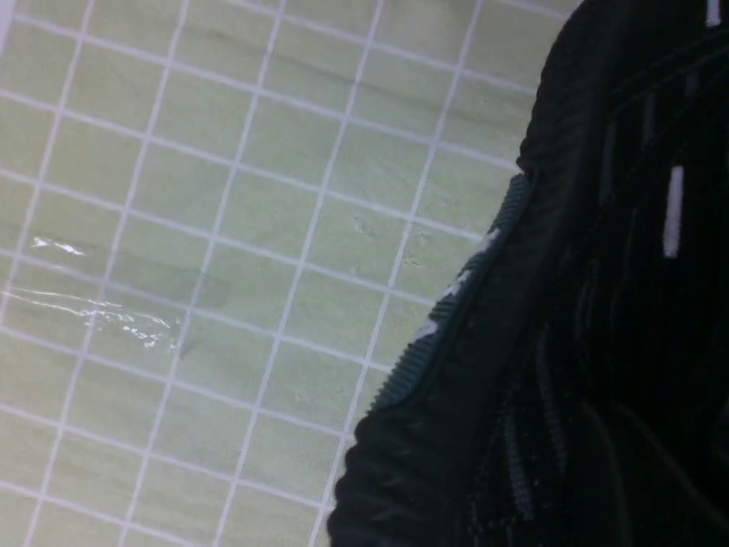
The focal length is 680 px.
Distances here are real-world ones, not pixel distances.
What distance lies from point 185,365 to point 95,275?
6.8cm

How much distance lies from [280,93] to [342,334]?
131 millimetres

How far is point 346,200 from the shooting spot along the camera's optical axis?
359mm

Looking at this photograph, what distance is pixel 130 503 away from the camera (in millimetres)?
362

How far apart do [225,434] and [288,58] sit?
0.20 meters

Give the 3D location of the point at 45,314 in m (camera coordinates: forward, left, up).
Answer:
(0.365, 0.170, -0.022)

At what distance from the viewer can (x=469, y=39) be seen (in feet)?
1.17

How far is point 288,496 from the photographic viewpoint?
35.9cm

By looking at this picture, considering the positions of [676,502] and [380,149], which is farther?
[380,149]

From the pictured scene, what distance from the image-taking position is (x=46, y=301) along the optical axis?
0.36 metres

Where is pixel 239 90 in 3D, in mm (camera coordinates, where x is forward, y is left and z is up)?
(362, 66, 97)

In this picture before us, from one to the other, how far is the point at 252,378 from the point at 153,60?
17.6 cm

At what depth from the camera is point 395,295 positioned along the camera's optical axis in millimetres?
358

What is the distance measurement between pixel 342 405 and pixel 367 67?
17.7 cm

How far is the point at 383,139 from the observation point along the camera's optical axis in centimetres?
35.9

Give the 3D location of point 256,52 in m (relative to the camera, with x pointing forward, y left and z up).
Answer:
(0.362, 0.057, 0.116)

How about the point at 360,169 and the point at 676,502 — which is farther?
the point at 360,169

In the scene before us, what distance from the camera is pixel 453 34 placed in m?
0.36

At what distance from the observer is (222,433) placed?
36.0cm

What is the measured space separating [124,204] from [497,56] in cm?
21.0
